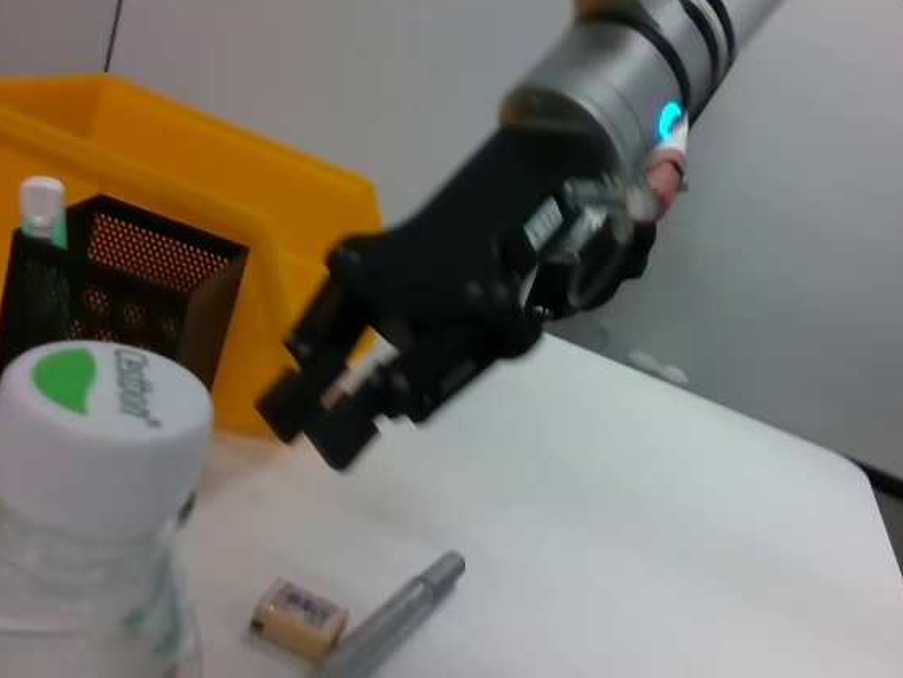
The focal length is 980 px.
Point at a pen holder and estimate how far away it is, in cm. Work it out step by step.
Position in the image: (145, 282)
Edge pixels: (1, 297), (225, 337)
Size in the image = √((225 - 1)² + (337 - 297)²) = 228 px
True size ≈ 8.8 cm
Depth = focal length · true size / size in the image = 980 · 8.8 / 228 = 37.8 cm
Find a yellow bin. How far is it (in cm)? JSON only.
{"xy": [309, 210], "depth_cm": 57.5}
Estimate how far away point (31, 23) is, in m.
0.698
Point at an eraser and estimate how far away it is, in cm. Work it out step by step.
Position in the image: (292, 617)
Edge pixels: (260, 602), (337, 639)
Size in the image = √((337 - 260)² + (639 - 602)²) = 85 px
True size ≈ 3.2 cm
Depth = focal length · true size / size in the image = 980 · 3.2 / 85 = 36.9 cm
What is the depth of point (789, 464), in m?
0.707
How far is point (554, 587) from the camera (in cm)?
46.5
